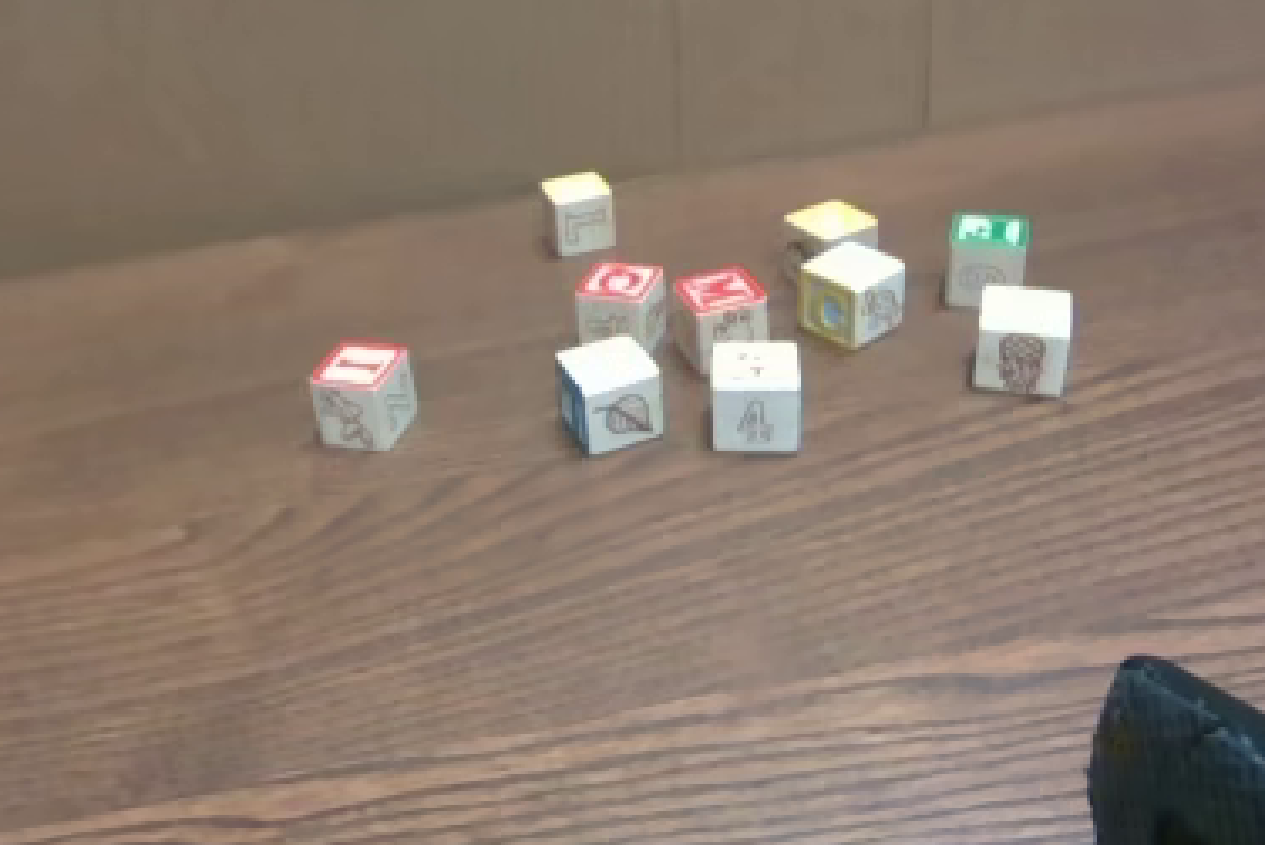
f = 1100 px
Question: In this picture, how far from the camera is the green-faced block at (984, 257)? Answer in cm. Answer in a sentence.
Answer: The green-faced block at (984, 257) appears at a camera distance of 45.0 centimetres.

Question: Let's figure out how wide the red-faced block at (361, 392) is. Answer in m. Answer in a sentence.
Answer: The true width of the red-faced block at (361, 392) is 0.039 metres.

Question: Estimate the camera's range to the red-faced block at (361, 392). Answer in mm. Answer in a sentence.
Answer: The red-faced block at (361, 392) has a depth from the camera of 410 millimetres.

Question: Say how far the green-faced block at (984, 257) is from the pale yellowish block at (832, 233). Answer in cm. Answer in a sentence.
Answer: Measured point to point, the green-faced block at (984, 257) and the pale yellowish block at (832, 233) are 6.2 centimetres apart.

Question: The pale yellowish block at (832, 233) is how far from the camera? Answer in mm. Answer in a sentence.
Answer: The estimated depth of the pale yellowish block at (832, 233) from the camera is 472 millimetres.

